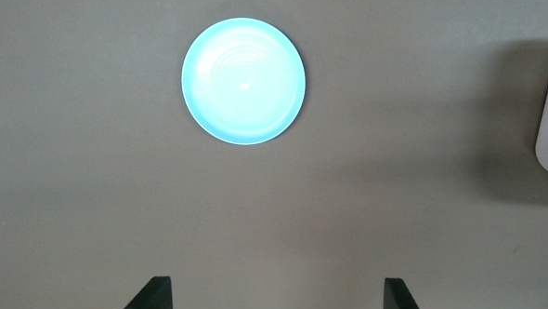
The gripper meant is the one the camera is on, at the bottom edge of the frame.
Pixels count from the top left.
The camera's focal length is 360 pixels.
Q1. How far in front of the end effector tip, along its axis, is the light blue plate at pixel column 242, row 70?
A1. About 395 millimeters

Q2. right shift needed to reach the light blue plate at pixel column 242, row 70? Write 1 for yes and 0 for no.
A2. 0

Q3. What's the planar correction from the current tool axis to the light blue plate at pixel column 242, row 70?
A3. 77 millimeters to the left; 167 millimeters up

